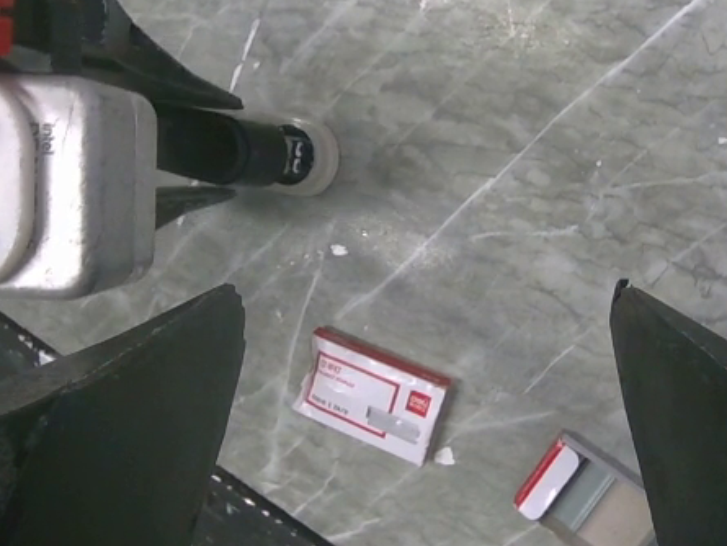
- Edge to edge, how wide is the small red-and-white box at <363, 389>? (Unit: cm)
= 4.2
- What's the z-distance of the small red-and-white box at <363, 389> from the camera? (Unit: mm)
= 289
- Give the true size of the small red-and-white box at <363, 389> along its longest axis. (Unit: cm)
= 6.2
